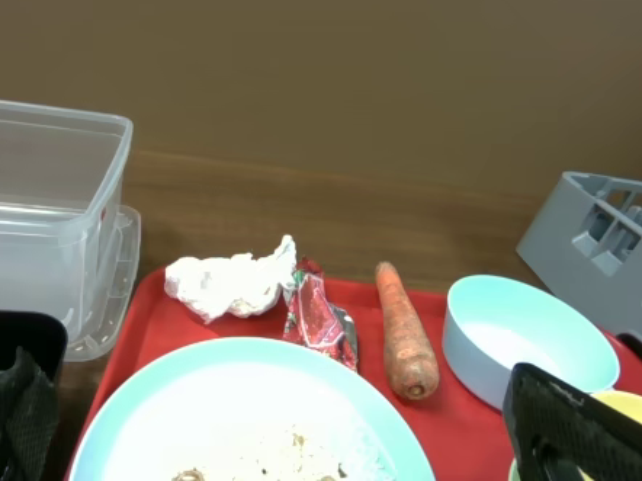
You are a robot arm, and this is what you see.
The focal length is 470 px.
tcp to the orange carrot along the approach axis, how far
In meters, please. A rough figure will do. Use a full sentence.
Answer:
To be level with the orange carrot, the gripper must still advance 0.17 meters.
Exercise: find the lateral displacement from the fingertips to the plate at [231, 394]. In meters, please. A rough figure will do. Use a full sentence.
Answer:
The lateral move that lines the hand up with the plate at [231, 394] is 0.03 meters to the left.
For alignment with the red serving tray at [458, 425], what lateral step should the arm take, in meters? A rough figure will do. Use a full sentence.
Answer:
The horizontal offset in the image from the tool tip to the red serving tray is 0.12 meters to the right.
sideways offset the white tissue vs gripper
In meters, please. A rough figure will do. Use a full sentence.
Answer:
The TCP must translate sideways to align with the white tissue, by 0.03 meters to the left.
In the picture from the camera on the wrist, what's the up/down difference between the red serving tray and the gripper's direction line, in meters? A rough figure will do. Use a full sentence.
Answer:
In the wrist camera image, the vertical offset of the red serving tray from the gripper's pointing line is 0.19 meters down.
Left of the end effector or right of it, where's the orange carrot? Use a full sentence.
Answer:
Measured against the claw, the orange carrot lies right.
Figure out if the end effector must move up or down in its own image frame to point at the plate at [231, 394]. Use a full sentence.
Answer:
To point straight at the plate at [231, 394], the robot's hand shifts in its camera picture down.
